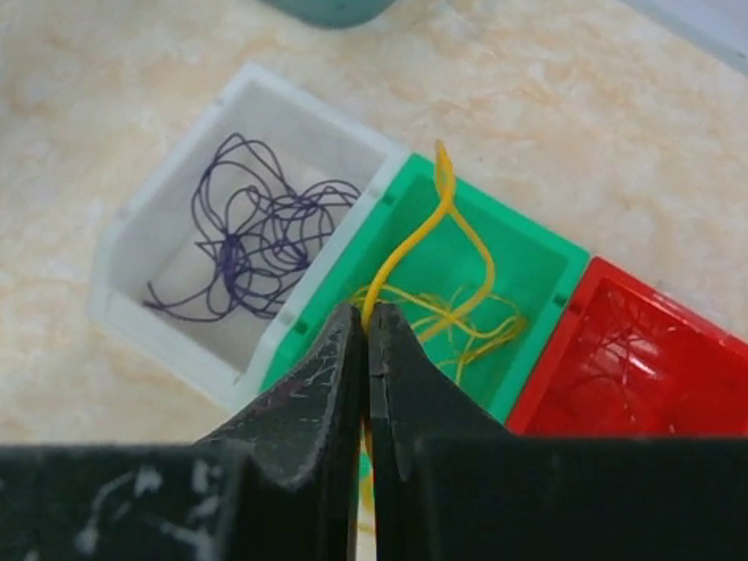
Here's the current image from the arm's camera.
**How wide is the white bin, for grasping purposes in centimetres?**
11.7

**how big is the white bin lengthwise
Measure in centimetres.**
18.1

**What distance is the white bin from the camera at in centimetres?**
44.5

